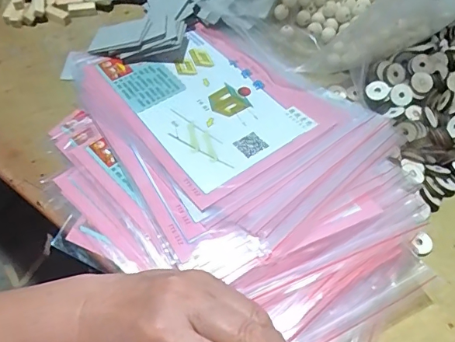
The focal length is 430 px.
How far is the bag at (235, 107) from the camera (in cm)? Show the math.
Endpoints: (69, 58), (365, 111)
True size ≈ 28.0 cm
Size in the image = √((365 - 69)² + (111 - 58)²) = 301 px
Distance = focal length × true size / size in the image = 430 × 28.0 / 301 = 40.0 cm
